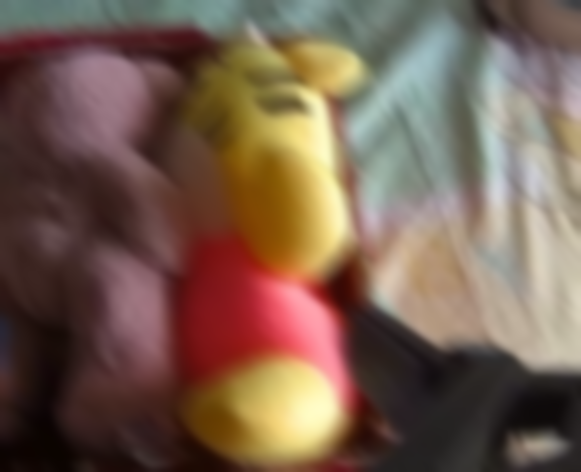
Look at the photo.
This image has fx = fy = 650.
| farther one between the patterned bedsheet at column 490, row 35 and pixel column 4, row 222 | the patterned bedsheet at column 490, row 35 |
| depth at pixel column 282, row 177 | 8 in |
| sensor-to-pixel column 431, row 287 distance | 15 in |
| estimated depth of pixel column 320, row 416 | 8 in |
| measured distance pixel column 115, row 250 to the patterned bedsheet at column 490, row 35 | 15 in |
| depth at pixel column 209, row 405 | 7 in |
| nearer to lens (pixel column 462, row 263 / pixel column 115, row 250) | pixel column 115, row 250 |
